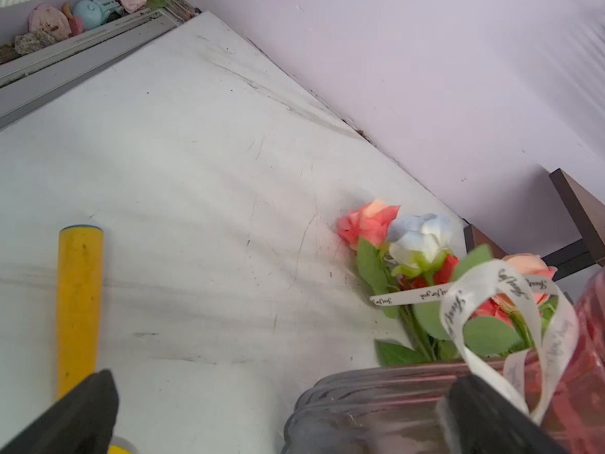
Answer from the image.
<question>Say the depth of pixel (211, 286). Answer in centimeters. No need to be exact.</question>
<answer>29 centimeters</answer>
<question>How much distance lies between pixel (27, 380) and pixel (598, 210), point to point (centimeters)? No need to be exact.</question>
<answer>63 centimeters</answer>
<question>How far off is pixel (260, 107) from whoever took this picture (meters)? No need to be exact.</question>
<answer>0.45 meters</answer>
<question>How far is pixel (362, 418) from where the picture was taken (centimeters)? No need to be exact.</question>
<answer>21 centimeters</answer>
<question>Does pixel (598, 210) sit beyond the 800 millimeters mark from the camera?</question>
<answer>no</answer>
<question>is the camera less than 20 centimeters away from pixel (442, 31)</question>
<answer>no</answer>
